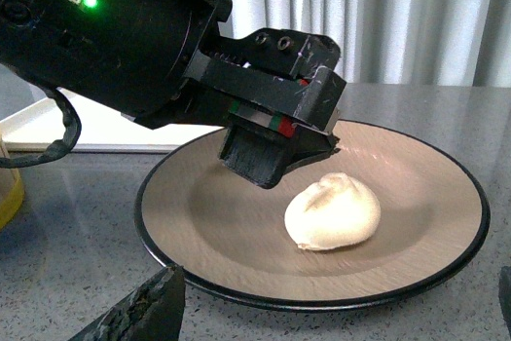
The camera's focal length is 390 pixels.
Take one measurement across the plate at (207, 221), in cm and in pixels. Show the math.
True size ≈ 20.2 cm
Edges: (139, 232), (487, 202)
Size in the image = √((487 − 139)² + (232 − 202)²) = 349 px
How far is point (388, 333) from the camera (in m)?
0.211
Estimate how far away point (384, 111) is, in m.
0.533
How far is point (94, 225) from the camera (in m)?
0.299
